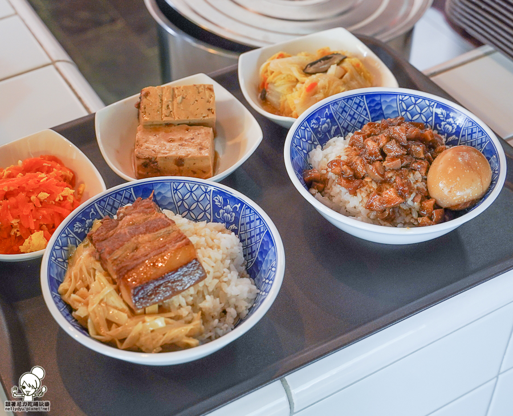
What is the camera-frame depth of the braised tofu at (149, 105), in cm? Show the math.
Edge pixels: (150, 86), (150, 125)
Real size parallel to the image plane: about 3.0 cm
Apparent size = 125 - 86 = 39 px
Focal length: about 660 px
Distance = focal length * real size / apparent size = 660 * 3.0 / 39 = 50.8 cm
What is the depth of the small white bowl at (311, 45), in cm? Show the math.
Edge pixels: (246, 99), (372, 51)
Real size parallel to the image plane: about 12.1 cm
Apparent size = sqrt((372 - 246)^2 + (99 - 51)^2) = 135 px
Distance = focal length * real size / apparent size = 660 * 12.1 / 135 = 59.2 cm
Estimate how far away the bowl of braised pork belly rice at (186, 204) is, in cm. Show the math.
Edge pixels: (40, 269), (284, 269)
Real size parallel to the image plane: about 14.8 cm
Apparent size = 284 - 40 = 244 px
Distance = focal length * real size / apparent size = 660 * 14.8 / 244 = 40.0 cm
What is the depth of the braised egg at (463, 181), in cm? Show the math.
Edge pixels: (427, 177), (491, 177)
Real size parallel to the image plane: about 4.4 cm
Apparent size = 491 - 427 = 64 px
Distance = focal length * real size / apparent size = 660 * 4.4 / 64 = 45.4 cm
